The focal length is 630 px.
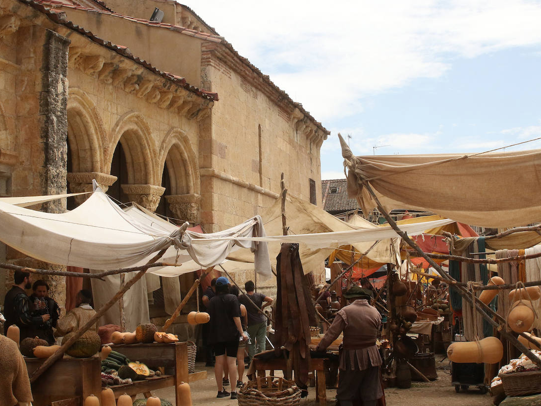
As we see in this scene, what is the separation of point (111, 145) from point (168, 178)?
275 cm

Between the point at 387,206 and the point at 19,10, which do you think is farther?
the point at 19,10

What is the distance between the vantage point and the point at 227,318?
8.38 metres

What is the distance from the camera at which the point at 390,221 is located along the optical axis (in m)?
4.48

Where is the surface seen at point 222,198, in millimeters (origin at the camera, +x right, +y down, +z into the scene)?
(-1023, -106, 13614)

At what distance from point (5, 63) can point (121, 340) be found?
399cm

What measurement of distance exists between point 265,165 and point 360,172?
38.2 feet

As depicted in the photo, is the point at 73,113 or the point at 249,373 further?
the point at 73,113

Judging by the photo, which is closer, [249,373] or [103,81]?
[249,373]

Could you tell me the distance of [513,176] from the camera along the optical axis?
4.08 meters

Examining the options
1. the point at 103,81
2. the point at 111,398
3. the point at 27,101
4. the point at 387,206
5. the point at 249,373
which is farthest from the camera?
the point at 103,81

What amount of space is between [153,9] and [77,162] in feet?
21.2

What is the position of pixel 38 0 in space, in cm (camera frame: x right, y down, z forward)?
(-367, -320, 1007)

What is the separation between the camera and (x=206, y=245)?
262 inches

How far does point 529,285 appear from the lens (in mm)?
4194

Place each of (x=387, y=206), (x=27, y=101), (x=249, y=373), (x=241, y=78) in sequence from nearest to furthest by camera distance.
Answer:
(x=387, y=206)
(x=249, y=373)
(x=27, y=101)
(x=241, y=78)

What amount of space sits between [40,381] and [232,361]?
3198 mm

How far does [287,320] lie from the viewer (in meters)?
6.76

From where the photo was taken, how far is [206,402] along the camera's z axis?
816 cm

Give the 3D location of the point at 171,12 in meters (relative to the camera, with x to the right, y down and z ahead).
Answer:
(-2.35, -4.53, 15.07)

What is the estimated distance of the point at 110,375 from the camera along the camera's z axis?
6.27 metres

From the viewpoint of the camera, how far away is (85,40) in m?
9.37

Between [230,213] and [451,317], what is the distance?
221 inches
